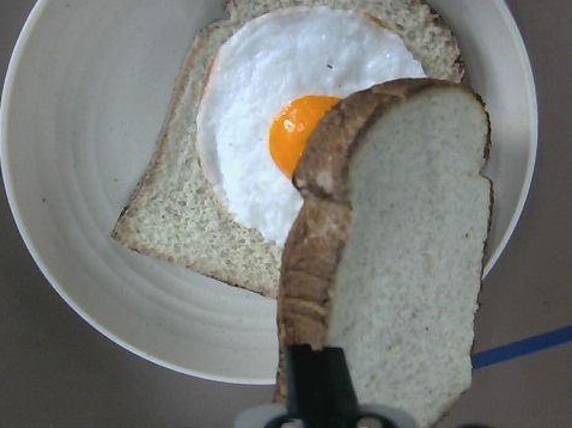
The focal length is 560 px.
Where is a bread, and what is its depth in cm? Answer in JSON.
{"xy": [383, 261], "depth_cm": 16.0}
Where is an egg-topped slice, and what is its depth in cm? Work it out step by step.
Pixel: (296, 60)
Edge pixels: (214, 189), (361, 15)
Size in the image = sqrt((361 - 214)^2 + (189 - 15)^2) = 228 px
Actual size ≈ 8.3 cm
Depth = focal length * actual size / size in the image = 560 * 8.3 / 228 = 20.4 cm
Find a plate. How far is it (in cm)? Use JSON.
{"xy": [107, 36], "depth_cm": 20.0}
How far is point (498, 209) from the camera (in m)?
0.22
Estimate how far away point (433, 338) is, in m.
0.18
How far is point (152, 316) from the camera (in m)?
0.24
